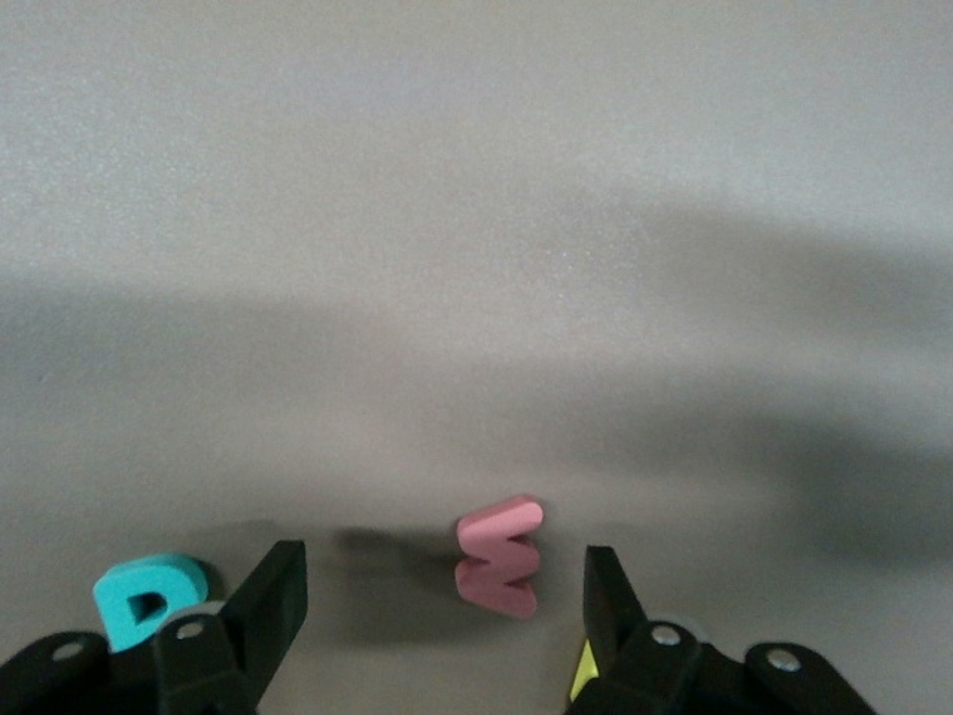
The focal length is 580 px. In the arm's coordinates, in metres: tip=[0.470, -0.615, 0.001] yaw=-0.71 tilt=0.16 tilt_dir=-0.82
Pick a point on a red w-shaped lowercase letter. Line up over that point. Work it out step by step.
Red w-shaped lowercase letter: at (502, 556)
Spot straight below the gripper: (442, 568)
Offset right in the image ≈ 0.017 m
Offset up in the image ≈ 0.006 m
Image right, in the arm's axes = (cos(yaw), sin(yaw)) = (cos(-0.71), sin(-0.71)) = (0.758, -0.652)
Image up, in the arm's axes = (-sin(yaw), cos(yaw)) = (0.652, 0.758)
Move = offset right × image right + offset up × image up = 0.017 × (0.758, -0.652) + 0.006 × (0.652, 0.758) = (0.017, -0.007) m
Target = tip + move = (0.470, -0.615) + (0.017, -0.007) = (0.487, -0.622) m
Length of the move = √(0.017² + (-0.007)²) = 0.018 m
Already lined up (within 0.02 m)? 0.018 < 0.02, so yes
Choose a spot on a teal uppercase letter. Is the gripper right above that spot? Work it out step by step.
Teal uppercase letter: at (146, 598)
Spot straight below the gripper: (442, 568)
Offset right in the image ≈ -0.082 m
Offset up in the image ≈ 0.000 m
Image right, in the arm's axes = (cos(yaw), sin(yaw)) = (cos(-0.71), sin(-0.71)) = (0.758, -0.652)
Image up, in the arm's axes = (-sin(yaw), cos(yaw)) = (0.652, 0.758)
Move = offset right × image right + offset up × image up = -0.082 × (0.758, -0.652) + 0.000 × (0.652, 0.758) = (-0.062, 0.053) m
Target = tip + move = (0.470, -0.615) + (-0.062, 0.053) = (0.408, -0.562) m
Length of the move = √((-0.062)² + 0.053²) = 0.082 m
Lined up (within 0.02 m)? 0.082 ≥ 0.02, so no
